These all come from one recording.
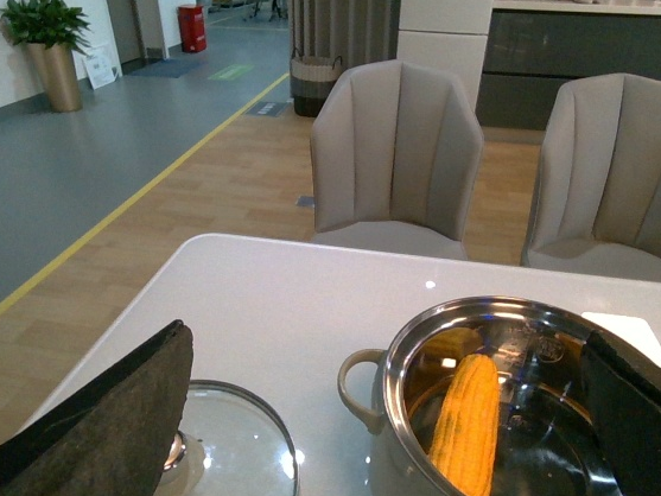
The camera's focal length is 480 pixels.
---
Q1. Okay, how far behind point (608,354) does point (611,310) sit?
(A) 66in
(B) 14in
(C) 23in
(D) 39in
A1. C

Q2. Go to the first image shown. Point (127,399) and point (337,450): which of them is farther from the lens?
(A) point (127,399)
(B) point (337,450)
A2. B

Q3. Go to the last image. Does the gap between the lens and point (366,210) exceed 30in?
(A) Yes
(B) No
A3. A

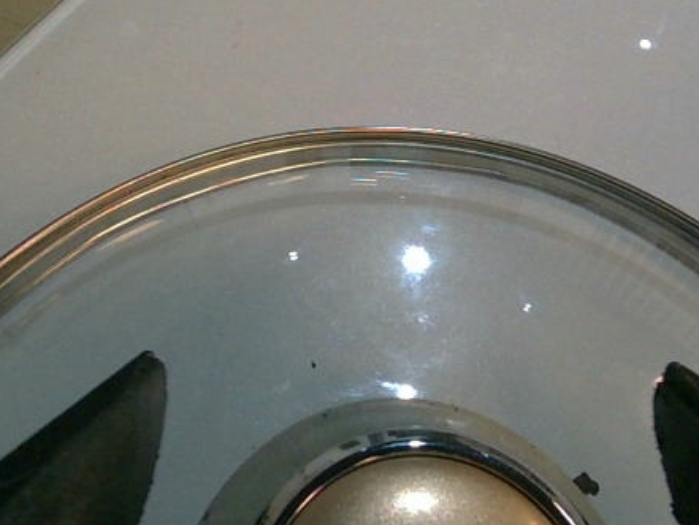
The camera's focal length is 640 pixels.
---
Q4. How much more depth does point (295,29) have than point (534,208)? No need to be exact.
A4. 2in

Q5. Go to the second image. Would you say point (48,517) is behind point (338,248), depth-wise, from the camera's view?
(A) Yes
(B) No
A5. B

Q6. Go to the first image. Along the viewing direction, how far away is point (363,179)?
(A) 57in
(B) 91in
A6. A

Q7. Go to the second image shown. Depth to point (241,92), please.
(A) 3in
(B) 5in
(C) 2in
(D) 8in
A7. D

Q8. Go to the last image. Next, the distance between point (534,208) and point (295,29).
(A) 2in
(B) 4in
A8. B

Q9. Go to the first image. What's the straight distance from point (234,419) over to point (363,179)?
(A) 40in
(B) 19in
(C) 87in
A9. A

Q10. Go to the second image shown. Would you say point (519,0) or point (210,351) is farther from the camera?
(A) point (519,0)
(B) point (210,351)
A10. A

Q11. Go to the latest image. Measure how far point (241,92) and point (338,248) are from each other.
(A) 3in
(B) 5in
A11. A

